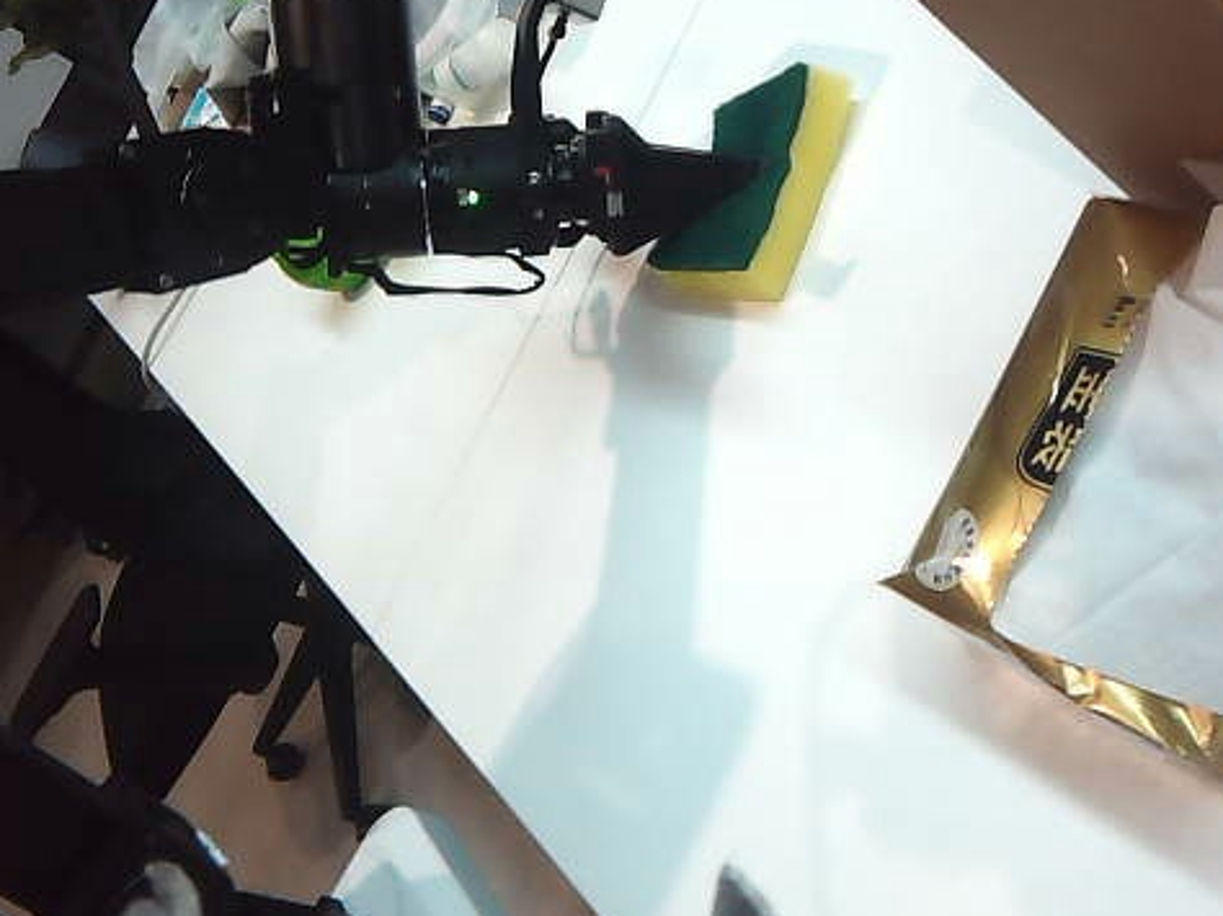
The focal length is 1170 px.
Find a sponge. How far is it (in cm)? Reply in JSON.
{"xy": [739, 254], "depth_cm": 51.7}
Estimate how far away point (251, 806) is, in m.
2.469
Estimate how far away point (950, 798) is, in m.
0.368
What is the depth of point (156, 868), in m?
0.480
